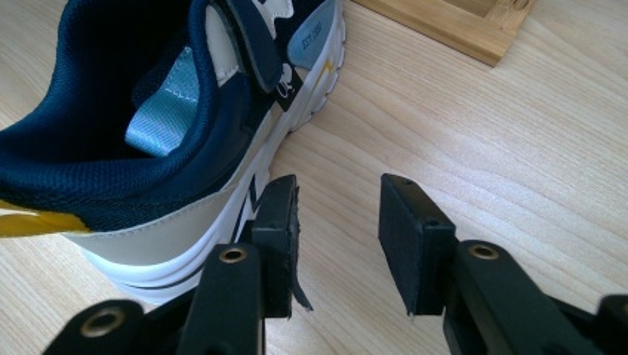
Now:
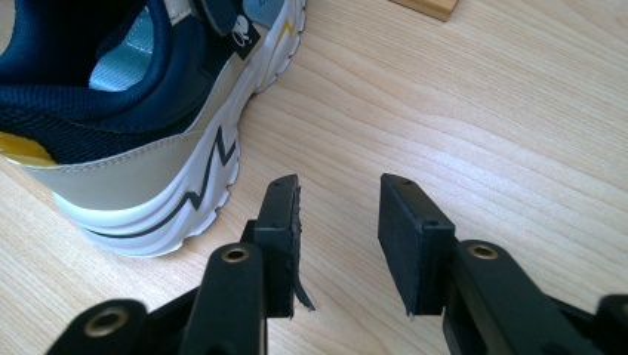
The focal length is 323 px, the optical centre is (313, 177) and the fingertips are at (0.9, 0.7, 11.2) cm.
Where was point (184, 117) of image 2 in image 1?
[222, 177]
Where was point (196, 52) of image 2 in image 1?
[240, 110]
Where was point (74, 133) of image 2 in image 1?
[112, 208]
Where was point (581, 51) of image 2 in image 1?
out of view
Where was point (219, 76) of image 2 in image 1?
[259, 128]
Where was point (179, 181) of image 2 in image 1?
[211, 234]
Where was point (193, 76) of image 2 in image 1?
[235, 135]
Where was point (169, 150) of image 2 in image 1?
[204, 208]
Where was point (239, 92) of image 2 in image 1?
[275, 136]
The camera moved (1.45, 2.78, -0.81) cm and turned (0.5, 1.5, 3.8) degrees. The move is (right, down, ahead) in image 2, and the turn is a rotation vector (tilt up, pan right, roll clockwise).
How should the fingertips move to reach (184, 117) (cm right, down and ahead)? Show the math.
Same point in image 1: (222, 177)
Lens distortion: small
Without the rotation = (222, 177) rotated by (-0.5, -1.5, -3.8) degrees = (213, 186)
Shift in y = 186 - 117 = 69 px
Pixels from centre = 186 - 177 = 9 px
Depth = (focal length * move down - pixels from centre * move ahead) / shift = (323 * 2.78 - 9 * (-0.81)) / 69 = (897.94 - (-7.29)) / 69 = 905.23 / 69 = 13.1 cm
Right of the camera = (x - centre x) * depth / focal length = (184 - 313) * 13.1 / 323 = -5.2 cm
Down from the camera = (y - centre y) * depth / focal length = (117 - 177) * 13.1 / 323 = -2.4 cm
Offset = (right, down, depth) - fingertips = (-5.2, -2.4, 13.1) - (0.9, 0.7, 11.2) = (-6.1, -3.1, 1.9) cm
If I closed now, would that point be between the fingertips? no
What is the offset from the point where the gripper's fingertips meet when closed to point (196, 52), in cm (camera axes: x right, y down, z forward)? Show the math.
Same point in image 1: (240, 110)
Lens distortion: small
Without the rotation = (240, 110) rotated by (-0.5, -1.5, -3.8) degrees = (227, 118)
Shift in y = 118 - 52 = 66 px
Pixels from centre = 118 - 177 = -59 px
Depth = (focal length * move down - pixels from centre * move ahead) / shift = (323 * 2.78 - (-59) * (-0.81)) / 66 = (897.94 - 47.79) / 66 = 850.15 / 66 = 12.9 cm
Right of the camera = (x - centre x) * depth / focal length = (196 - 313) * 12.9 / 323 = -4.7 cm
Down from the camera = (y - centre y) * depth / focal length = (52 - 177) * 12.9 / 323 = -5.0 cm
Offset = (right, down, depth) - fingertips = (-4.7, -5.0, 12.9) - (0.9, 0.7, 11.2) = (-5.6, -5.7, 1.7) cm
If I closed now, would that point be between the fingertips? no
